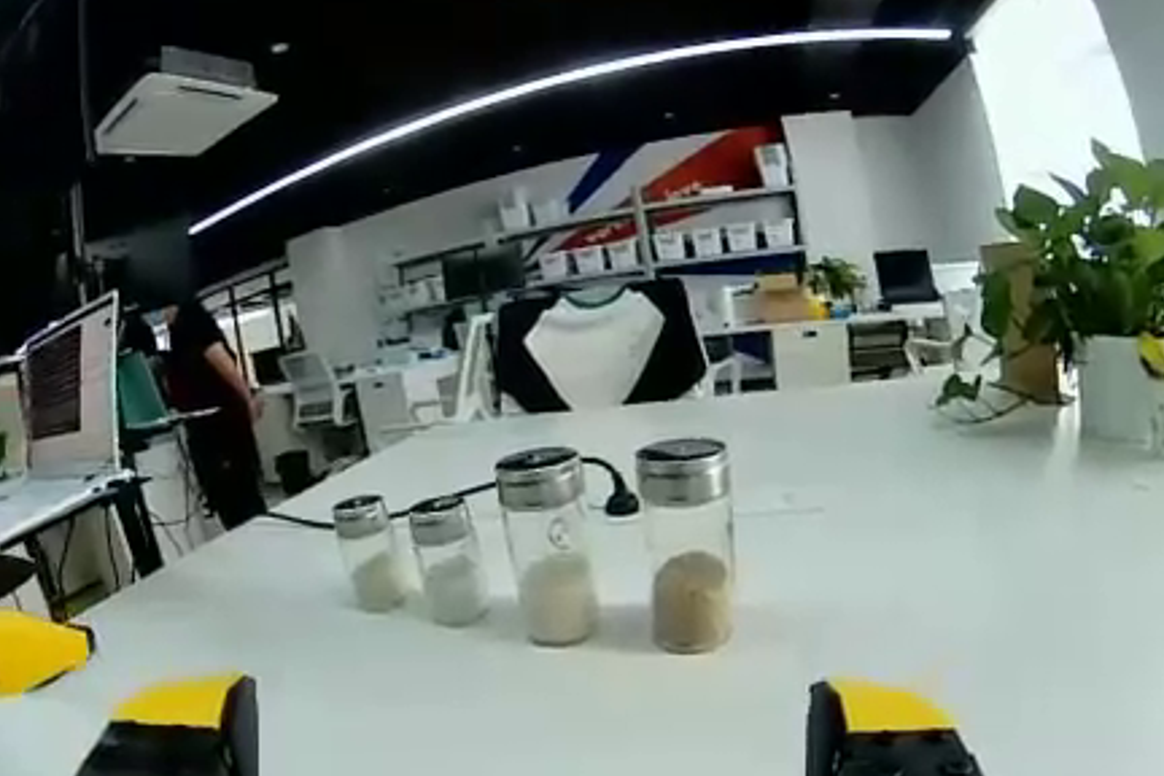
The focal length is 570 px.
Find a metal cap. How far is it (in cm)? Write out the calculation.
Location: (680, 472)
Edges: (637, 472), (728, 472)
Span in pixels = 728 − 637 = 91 px
True span ≈ 5.1 cm
Depth = focal length × true span ÷ span in pixels = 570 × 5.1 ÷ 91 = 31.9 cm
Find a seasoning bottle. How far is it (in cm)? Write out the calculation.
Location: (542, 486)
Edges: (511, 553), (585, 541)
Span in pixels = √((585 − 511)² + (553 − 541)²) = 75 px
True span ≈ 4.7 cm
Depth = focal length × true span ÷ span in pixels = 570 × 4.7 ÷ 75 = 35.7 cm
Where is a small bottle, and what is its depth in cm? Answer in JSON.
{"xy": [445, 542], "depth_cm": 38.9}
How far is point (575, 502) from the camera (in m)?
0.343
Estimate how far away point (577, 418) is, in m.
1.107
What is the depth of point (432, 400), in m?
3.682
